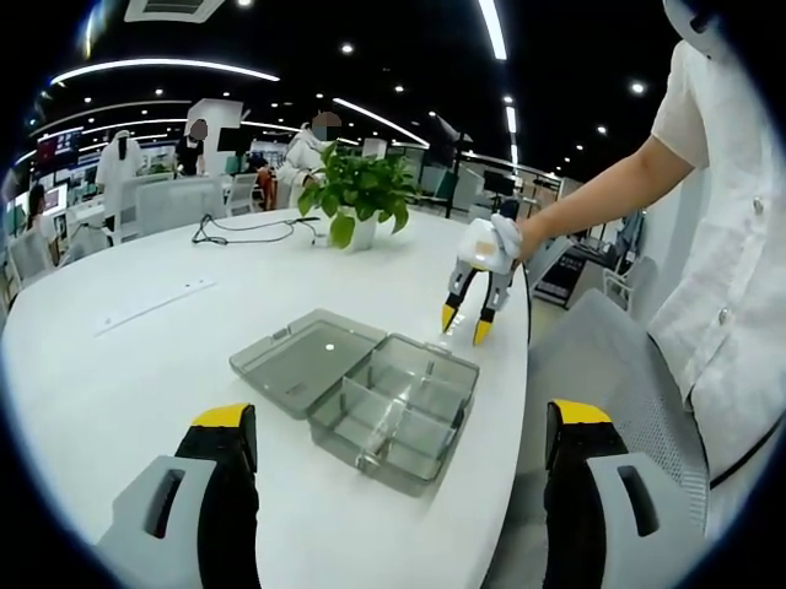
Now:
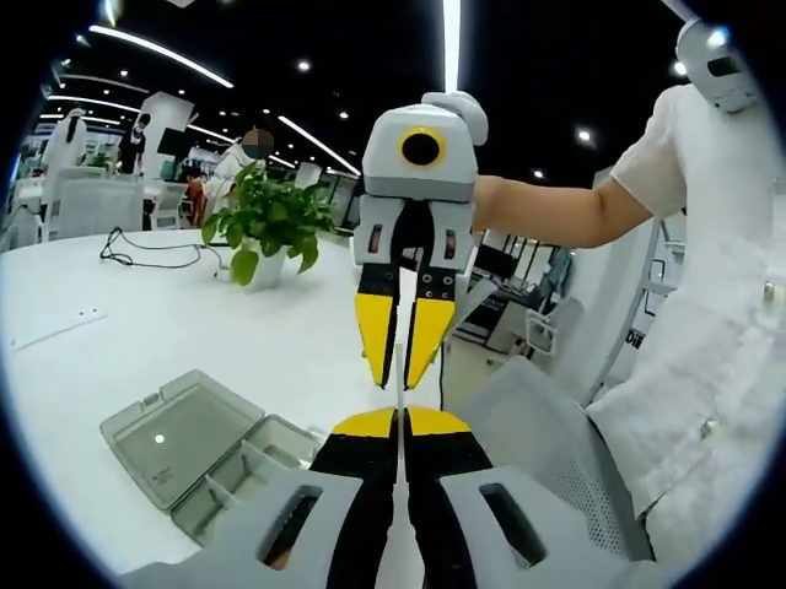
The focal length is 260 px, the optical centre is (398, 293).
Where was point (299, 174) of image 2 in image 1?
[364, 150]
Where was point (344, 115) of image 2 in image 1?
[399, 89]
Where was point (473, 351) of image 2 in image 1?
[554, 313]
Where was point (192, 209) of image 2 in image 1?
[263, 196]
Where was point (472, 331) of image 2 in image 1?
[552, 292]
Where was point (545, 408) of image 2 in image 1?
[614, 328]
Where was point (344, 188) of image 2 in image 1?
[413, 159]
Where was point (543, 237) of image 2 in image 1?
moved
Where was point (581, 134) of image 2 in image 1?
[634, 87]
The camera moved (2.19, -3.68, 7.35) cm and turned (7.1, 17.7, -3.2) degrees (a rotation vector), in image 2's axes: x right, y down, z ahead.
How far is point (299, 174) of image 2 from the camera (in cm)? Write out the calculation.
In image 1: (364, 150)
Lens distortion: too large to triangulate
Depth ≈ 480.4 cm
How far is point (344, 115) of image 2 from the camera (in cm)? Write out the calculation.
In image 1: (399, 89)
Lens distortion: too large to triangulate
Depth ≈ 374.5 cm
